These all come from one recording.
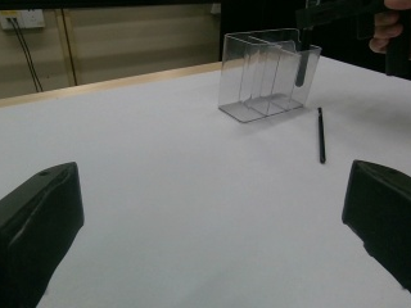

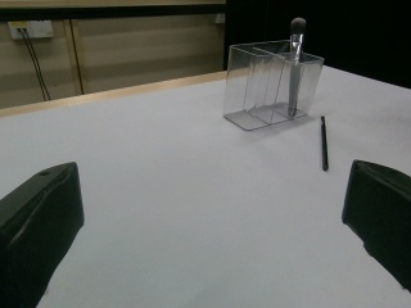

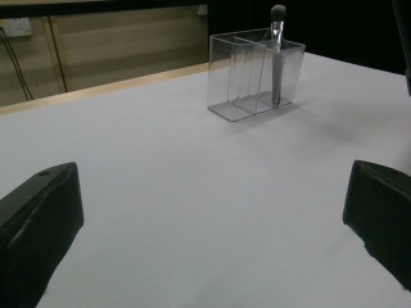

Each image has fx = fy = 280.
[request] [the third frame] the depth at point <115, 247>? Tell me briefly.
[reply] I'd say 203 mm.
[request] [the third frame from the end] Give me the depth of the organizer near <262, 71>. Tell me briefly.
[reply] Maybe 339 mm.
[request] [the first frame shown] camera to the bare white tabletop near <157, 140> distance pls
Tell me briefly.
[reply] Approximately 322 mm.
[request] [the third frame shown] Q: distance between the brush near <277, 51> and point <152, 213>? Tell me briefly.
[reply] About 259 mm, straight-line.
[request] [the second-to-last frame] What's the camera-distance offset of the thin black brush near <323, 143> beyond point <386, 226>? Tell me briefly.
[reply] Roughly 282 mm farther from the camera.
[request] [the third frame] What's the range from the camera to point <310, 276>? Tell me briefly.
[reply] Depth: 194 mm.
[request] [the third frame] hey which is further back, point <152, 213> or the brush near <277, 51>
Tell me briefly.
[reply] The brush near <277, 51> is farther.
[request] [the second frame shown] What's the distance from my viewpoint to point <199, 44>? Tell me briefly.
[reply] 1757 mm, roughly.
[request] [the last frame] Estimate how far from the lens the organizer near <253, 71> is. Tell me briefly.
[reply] Roughly 352 mm.
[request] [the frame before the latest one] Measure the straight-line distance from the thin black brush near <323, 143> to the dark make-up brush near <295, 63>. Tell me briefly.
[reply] About 107 mm apart.
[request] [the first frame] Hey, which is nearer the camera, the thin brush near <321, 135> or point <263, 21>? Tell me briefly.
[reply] It looks like the thin brush near <321, 135> is nearer.
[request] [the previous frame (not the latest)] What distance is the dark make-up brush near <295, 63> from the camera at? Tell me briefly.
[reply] Looks like 363 mm.
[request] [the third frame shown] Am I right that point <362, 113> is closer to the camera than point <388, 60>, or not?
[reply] Yes
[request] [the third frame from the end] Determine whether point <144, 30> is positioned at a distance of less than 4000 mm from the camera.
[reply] Yes
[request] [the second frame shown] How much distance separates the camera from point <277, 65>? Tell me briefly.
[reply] Maybe 348 mm.
